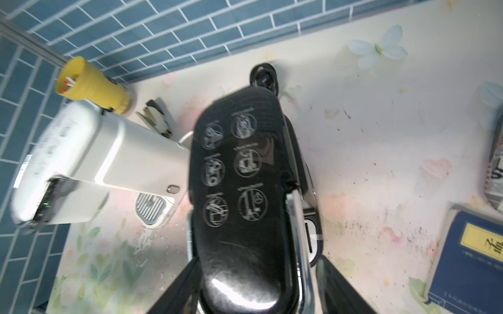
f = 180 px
Q1. How far the fingers are from the black coffee machine located at x=239, y=177?
A1. Around 2.3 inches

